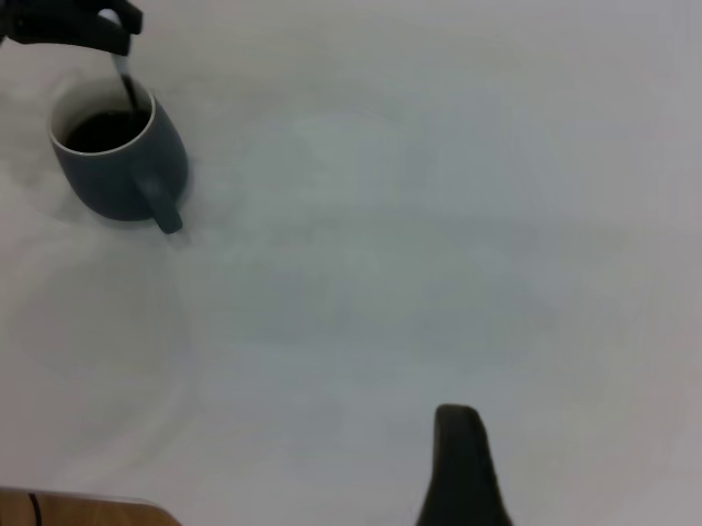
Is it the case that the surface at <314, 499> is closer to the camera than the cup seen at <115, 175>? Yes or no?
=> yes
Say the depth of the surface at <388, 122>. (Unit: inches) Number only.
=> 24.0
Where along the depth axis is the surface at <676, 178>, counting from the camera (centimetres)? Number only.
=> 57.5
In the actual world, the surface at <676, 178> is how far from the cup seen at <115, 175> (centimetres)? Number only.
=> 46.3
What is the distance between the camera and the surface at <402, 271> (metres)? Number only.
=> 0.532
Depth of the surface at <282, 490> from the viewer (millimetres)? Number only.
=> 451
